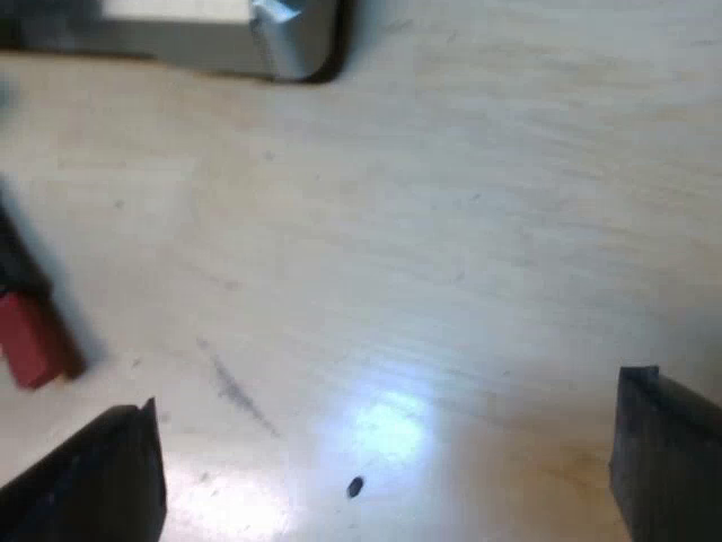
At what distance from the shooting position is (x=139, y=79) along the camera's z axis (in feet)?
1.217

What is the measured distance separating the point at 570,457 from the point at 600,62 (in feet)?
0.587

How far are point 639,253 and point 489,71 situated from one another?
0.111 meters

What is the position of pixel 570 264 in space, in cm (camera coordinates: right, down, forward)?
(8.8, -0.8, 30.7)

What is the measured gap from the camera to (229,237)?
34.4 centimetres

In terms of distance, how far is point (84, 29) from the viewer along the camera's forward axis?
1.130 ft

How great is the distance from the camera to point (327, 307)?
0.327 m

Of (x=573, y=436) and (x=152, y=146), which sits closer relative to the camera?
(x=573, y=436)

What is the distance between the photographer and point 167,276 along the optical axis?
348 millimetres

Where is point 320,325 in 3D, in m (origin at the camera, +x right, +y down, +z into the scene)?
(-0.024, 0.020, 0.326)

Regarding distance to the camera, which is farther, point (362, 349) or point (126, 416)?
point (362, 349)

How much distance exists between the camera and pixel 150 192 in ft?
1.173

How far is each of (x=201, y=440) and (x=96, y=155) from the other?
0.162m

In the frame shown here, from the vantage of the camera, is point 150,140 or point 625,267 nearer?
point 625,267

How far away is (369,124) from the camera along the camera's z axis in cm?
33.9

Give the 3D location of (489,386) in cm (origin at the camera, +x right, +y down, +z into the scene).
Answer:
(5.2, 4.6, 30.5)

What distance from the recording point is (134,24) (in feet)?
1.074

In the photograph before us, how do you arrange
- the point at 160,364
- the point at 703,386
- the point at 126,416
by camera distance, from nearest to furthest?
the point at 126,416 → the point at 703,386 → the point at 160,364

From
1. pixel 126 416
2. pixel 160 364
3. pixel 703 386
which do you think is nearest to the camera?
pixel 126 416

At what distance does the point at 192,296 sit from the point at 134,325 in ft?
0.110

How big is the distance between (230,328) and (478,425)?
0.416 ft

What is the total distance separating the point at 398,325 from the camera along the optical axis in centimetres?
31.8

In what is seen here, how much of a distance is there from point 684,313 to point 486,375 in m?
0.087
